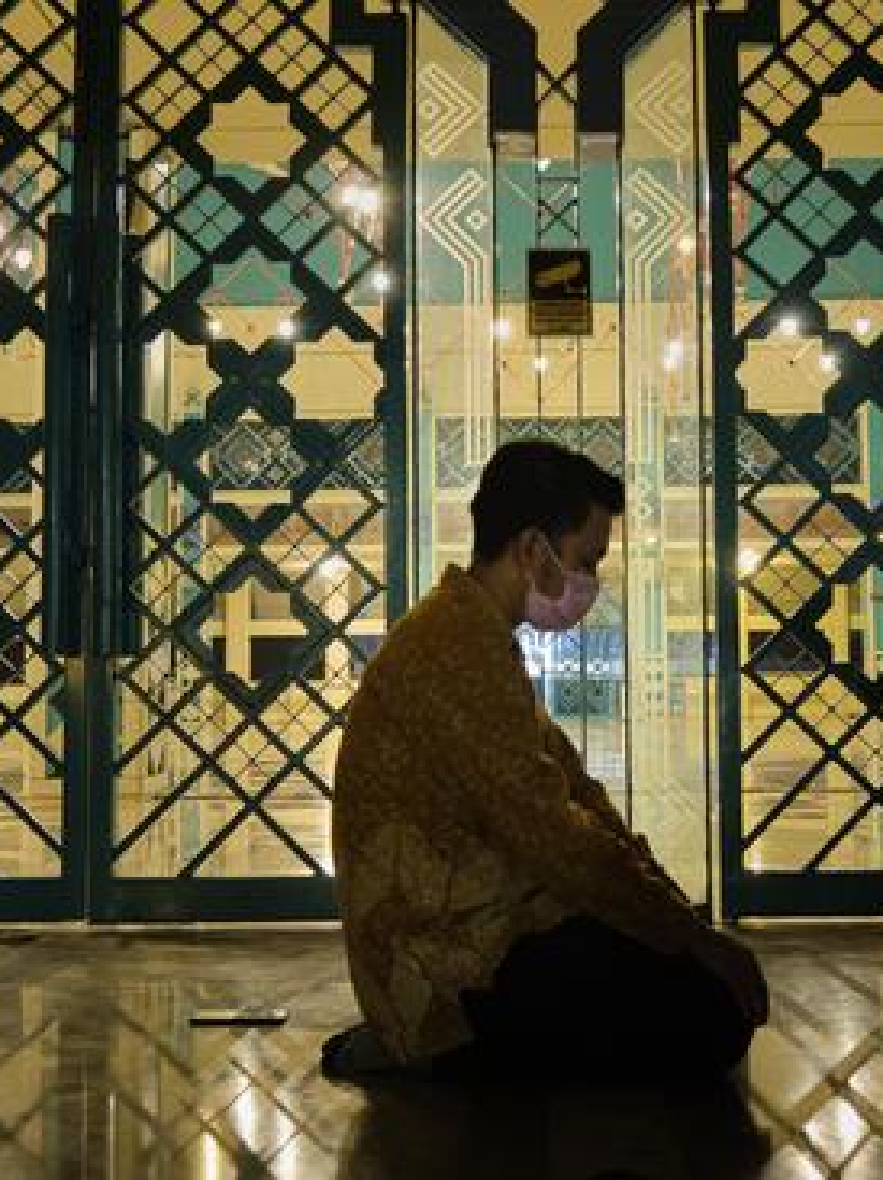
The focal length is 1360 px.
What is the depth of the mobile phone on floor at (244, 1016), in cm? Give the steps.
Endpoints: (188, 1017), (288, 1017)
Real size ≈ 21.2 cm
Apparent size = 288 - 188 = 100 px
Depth = focal length × real size / apparent size = 1360 × 21.2 / 100 = 288.3 cm
